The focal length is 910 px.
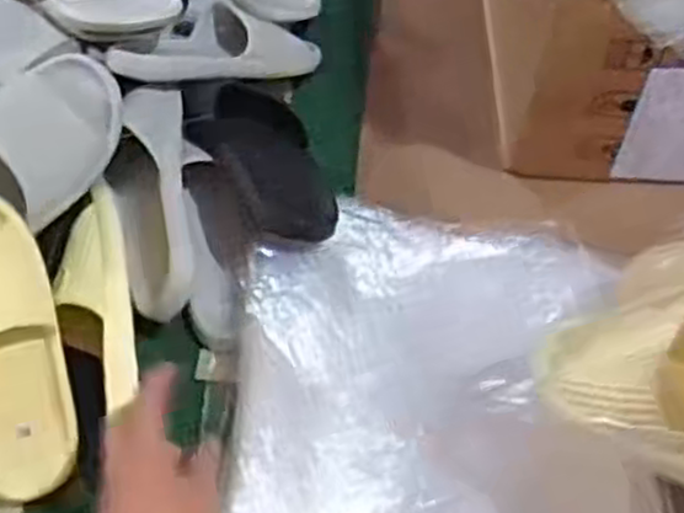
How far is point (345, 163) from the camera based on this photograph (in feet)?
3.06

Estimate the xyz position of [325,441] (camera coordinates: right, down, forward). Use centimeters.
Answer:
(-1.3, 13.7, 71.9)

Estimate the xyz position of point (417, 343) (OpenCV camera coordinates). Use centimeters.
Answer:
(6.1, 6.9, 76.1)

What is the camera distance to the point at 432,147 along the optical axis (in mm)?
937

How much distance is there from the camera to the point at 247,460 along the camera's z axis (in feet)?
2.30

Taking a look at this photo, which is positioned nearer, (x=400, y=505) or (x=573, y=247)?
(x=400, y=505)

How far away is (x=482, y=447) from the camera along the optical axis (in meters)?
0.71

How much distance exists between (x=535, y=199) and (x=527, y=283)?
0.15 metres

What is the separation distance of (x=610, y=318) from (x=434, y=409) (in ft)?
0.51

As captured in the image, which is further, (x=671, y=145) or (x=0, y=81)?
(x=671, y=145)

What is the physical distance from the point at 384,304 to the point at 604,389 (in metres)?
0.20

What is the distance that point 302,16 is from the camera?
97.5 cm

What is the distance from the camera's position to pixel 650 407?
0.62 m

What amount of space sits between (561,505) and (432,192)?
1.165 ft

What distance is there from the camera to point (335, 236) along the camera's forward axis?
0.79 meters

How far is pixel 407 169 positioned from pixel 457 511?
36.0cm

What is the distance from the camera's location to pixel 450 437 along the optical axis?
719 millimetres

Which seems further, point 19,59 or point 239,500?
point 19,59

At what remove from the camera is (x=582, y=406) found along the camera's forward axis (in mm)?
654

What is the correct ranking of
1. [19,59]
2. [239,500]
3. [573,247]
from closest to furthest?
[239,500] < [19,59] < [573,247]

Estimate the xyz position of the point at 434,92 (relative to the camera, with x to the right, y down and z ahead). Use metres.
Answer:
(0.097, -0.172, 0.938)

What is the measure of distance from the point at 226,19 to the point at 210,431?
0.42 metres

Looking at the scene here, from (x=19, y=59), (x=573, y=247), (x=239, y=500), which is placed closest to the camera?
(x=239, y=500)
